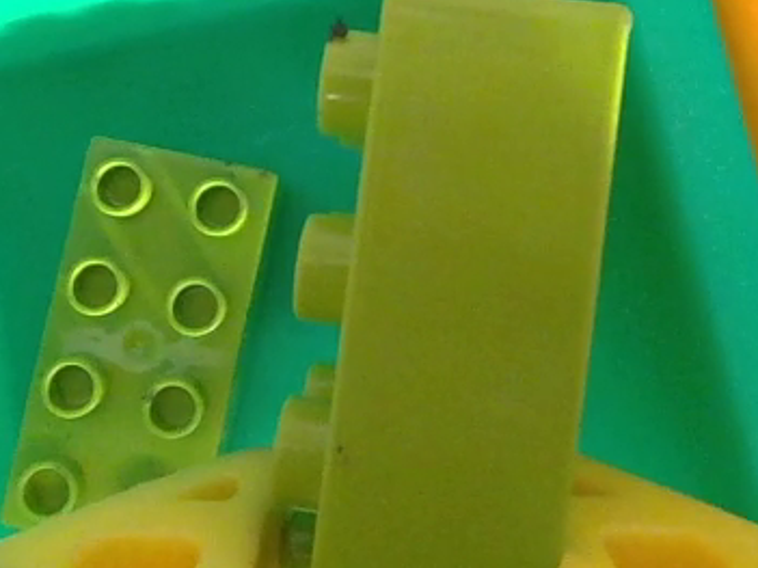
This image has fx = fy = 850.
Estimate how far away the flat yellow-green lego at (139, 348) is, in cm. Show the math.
True size ≈ 3.1 cm
Endpoints: (46, 327), (235, 370)
Size in the image = √((235 − 46)² + (370 − 327)²) = 194 px
Distance from the camera = focal length × true size ÷ size in the image = 850 × 3.1 ÷ 194 = 13.6 cm
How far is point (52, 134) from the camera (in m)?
0.158
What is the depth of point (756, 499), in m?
0.082
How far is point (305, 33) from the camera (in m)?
0.162
